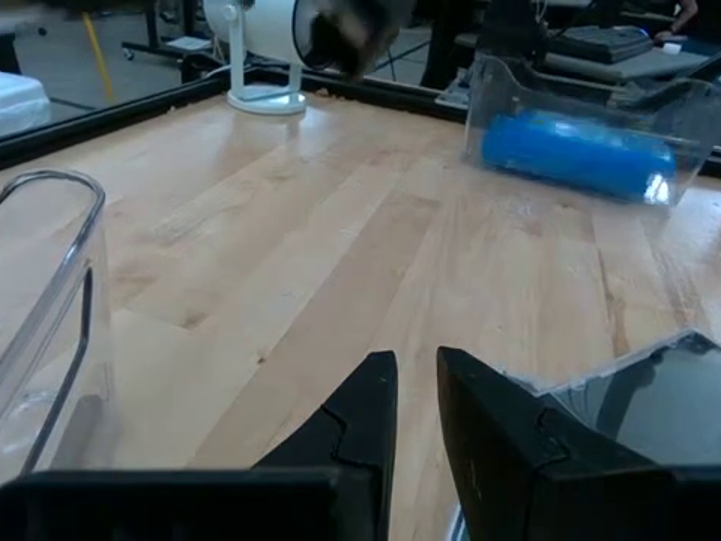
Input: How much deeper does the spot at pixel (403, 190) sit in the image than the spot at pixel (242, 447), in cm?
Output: 25.3
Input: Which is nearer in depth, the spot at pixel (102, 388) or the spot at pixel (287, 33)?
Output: spot at pixel (102, 388)
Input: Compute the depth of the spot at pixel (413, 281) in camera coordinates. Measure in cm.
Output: 34.2
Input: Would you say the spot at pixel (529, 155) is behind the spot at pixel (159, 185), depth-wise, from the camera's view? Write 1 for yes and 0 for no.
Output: 1
